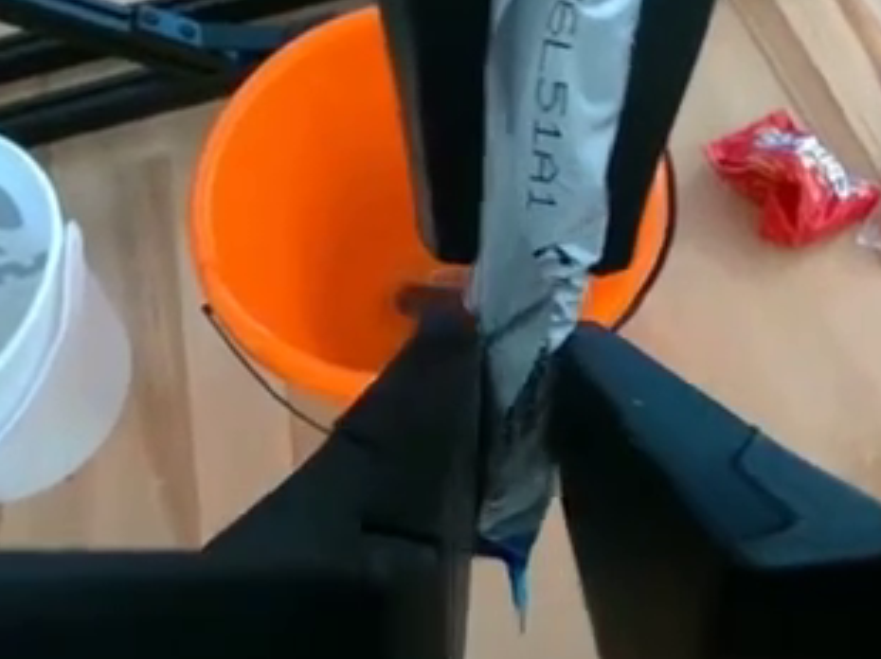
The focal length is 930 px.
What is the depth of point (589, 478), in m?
0.09
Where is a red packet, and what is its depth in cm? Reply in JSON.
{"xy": [771, 157], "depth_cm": 43.7}
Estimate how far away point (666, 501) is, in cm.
7.1
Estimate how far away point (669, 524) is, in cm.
7.1
